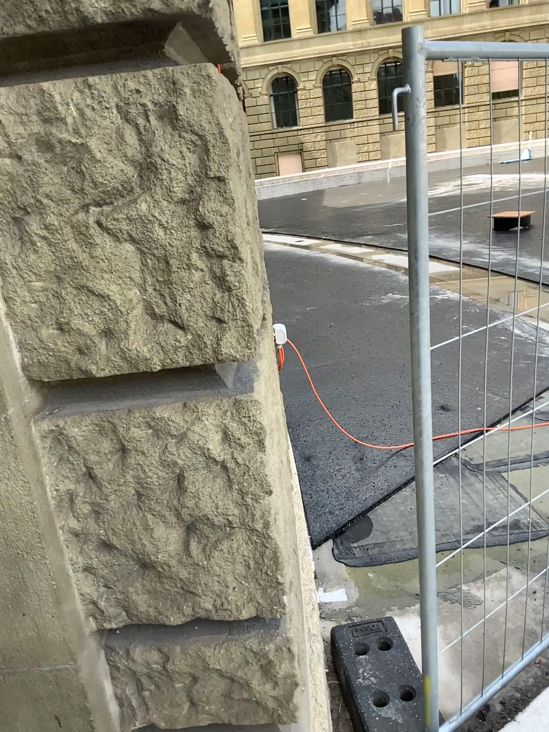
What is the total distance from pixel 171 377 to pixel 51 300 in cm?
25

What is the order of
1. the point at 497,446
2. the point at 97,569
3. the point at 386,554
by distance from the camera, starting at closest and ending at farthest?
the point at 97,569
the point at 386,554
the point at 497,446

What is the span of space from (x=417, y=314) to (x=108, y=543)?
77cm

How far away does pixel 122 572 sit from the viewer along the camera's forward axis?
1.14m

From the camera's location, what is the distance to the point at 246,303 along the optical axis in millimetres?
966

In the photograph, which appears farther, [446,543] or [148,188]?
[446,543]

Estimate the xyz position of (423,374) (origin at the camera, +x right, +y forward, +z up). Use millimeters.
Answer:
(324, 1335, -24)

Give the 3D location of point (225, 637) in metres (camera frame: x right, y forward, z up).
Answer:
(-0.10, 1.19, -0.53)

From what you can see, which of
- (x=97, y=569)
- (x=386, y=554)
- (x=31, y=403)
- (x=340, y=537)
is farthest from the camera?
(x=340, y=537)

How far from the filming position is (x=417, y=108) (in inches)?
41.8

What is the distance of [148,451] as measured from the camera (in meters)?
1.05

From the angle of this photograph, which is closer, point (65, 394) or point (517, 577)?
point (65, 394)

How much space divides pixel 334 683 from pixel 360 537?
0.95m

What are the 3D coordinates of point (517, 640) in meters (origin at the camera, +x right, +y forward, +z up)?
(0.91, 2.29, -1.04)

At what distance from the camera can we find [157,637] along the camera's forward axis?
120cm

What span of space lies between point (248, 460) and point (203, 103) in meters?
0.57

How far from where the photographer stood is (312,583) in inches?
84.4

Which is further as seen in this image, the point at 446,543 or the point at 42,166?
the point at 446,543

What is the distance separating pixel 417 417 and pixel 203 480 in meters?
0.54

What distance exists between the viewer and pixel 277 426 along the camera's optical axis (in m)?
1.29

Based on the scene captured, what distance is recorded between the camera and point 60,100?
873mm

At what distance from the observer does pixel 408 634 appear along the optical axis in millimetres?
2240

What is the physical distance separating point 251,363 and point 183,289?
22 centimetres
